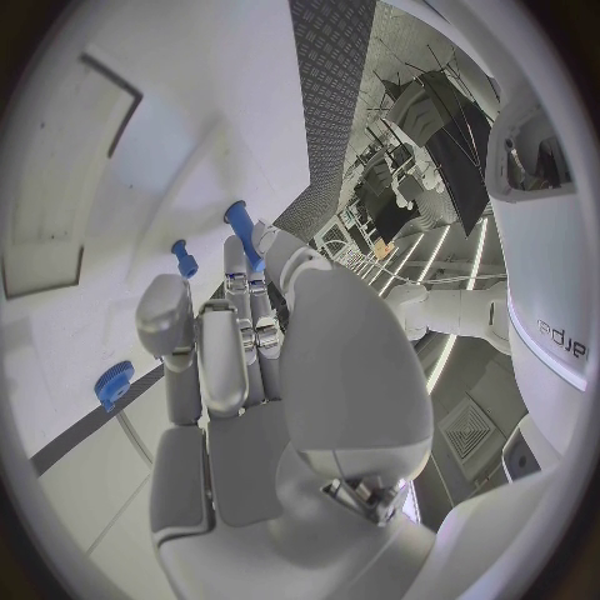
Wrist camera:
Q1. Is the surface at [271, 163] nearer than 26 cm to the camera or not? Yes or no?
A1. yes

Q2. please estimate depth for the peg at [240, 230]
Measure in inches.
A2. 4.8 in

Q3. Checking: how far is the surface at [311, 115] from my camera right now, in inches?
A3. 4.2 in

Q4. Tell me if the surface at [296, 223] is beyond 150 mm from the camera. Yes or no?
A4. yes

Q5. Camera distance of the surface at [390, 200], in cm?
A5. 228.5 cm

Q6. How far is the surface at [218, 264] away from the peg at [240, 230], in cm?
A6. 7.5 cm

